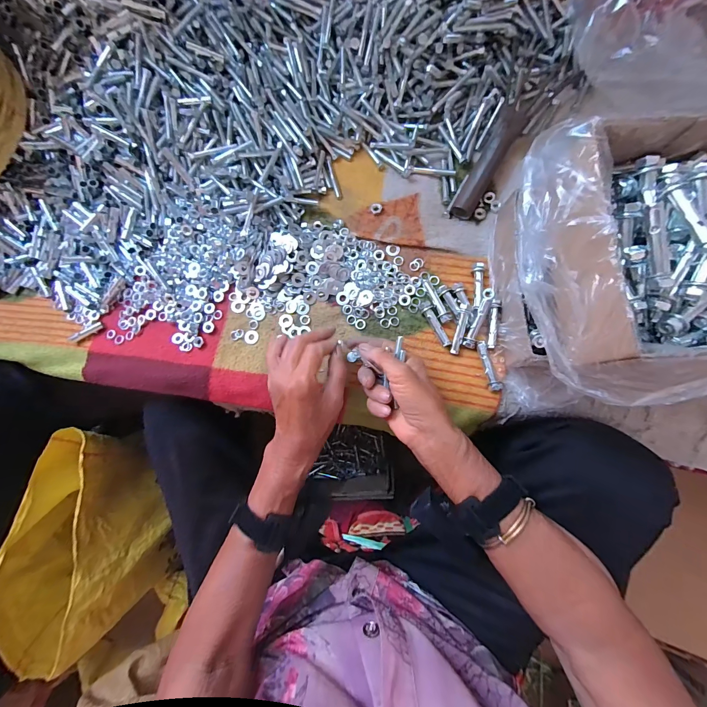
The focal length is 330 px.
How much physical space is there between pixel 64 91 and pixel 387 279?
46.1 centimetres

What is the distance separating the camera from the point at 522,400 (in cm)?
35.4

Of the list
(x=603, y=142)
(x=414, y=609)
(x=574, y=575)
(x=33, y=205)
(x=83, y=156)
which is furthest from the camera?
(x=33, y=205)

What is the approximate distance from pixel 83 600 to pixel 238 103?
66.2 cm

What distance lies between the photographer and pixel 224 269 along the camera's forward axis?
1.358 ft

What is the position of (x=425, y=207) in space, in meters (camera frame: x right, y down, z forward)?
(0.088, -0.180, 0.409)

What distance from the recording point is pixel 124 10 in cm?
37.2

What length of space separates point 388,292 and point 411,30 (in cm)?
28.9

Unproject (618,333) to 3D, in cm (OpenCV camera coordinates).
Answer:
(17.9, -1.4, 22.7)

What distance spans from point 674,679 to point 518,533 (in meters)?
0.129

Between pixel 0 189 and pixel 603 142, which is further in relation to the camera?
pixel 0 189

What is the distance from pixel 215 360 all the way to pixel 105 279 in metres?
0.194

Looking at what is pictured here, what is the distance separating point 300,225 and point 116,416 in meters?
0.528

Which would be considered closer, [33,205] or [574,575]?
[574,575]

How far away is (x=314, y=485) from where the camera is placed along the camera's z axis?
74.8 cm

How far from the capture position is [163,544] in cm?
54.4

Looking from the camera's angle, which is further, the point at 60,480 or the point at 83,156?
the point at 60,480

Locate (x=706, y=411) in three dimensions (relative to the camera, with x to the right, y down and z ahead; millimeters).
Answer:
(367, 59, 352)

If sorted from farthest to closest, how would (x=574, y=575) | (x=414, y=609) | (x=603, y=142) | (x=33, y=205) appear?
(x=33, y=205) → (x=414, y=609) → (x=574, y=575) → (x=603, y=142)

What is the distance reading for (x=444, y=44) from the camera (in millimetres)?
376

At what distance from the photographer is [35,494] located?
441mm

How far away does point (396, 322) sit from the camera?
1.296ft

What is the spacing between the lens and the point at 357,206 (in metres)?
0.417
